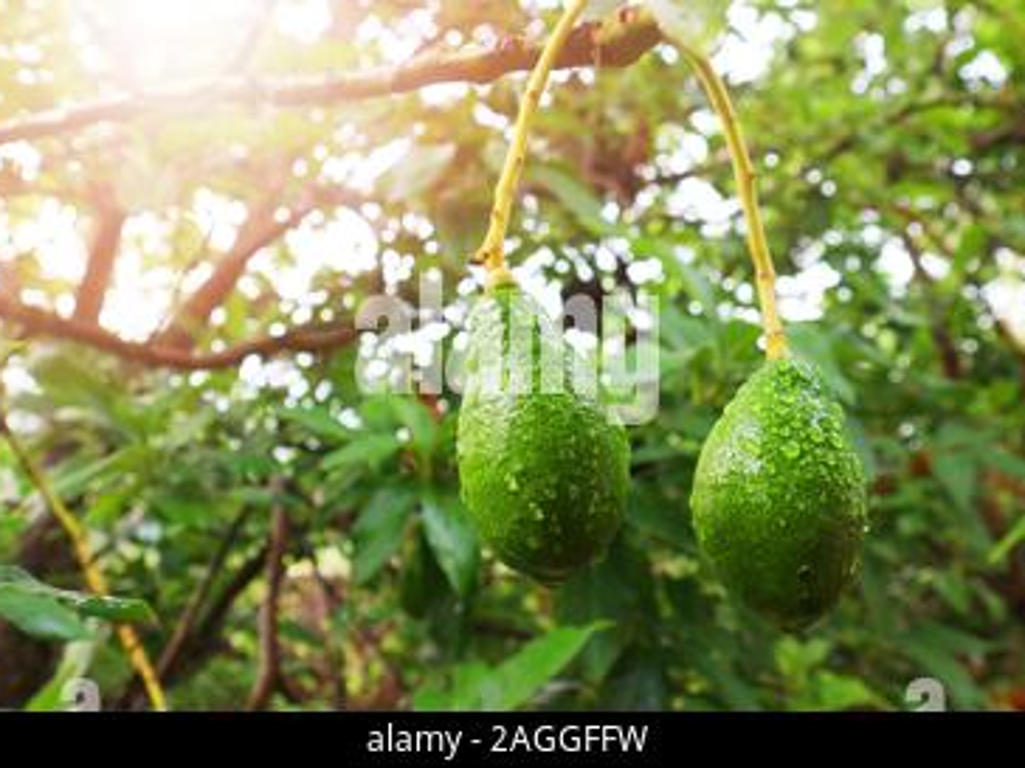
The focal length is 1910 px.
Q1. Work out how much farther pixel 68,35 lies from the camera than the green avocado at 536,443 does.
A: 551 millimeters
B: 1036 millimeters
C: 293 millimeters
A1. A

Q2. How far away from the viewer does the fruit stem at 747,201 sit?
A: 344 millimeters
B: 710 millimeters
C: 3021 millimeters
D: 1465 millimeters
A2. B

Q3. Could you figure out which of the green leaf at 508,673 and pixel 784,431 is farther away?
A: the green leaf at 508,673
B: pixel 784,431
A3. A

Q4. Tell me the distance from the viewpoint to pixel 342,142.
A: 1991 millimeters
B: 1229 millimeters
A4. B

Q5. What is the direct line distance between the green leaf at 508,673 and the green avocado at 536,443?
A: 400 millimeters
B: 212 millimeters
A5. A

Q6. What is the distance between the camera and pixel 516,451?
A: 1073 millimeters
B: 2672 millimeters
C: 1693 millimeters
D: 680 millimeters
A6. D

